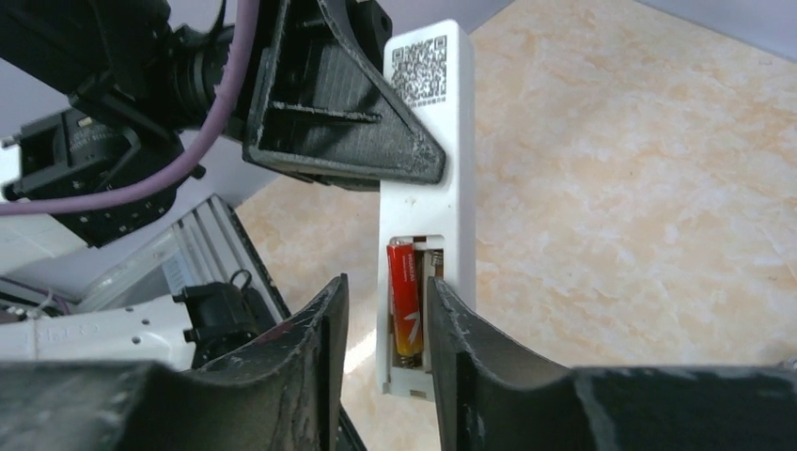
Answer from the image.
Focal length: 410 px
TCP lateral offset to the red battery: 7 mm right.
